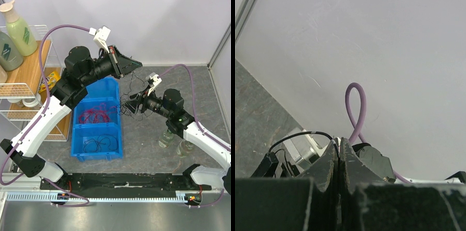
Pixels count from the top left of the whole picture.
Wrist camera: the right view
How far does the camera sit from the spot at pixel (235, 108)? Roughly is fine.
26 in
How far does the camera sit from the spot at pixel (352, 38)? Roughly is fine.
26 in
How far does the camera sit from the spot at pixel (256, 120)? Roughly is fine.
27 in
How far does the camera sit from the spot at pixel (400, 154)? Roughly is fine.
31 in
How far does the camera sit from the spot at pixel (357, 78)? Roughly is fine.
28 in
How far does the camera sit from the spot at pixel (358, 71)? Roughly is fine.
28 in
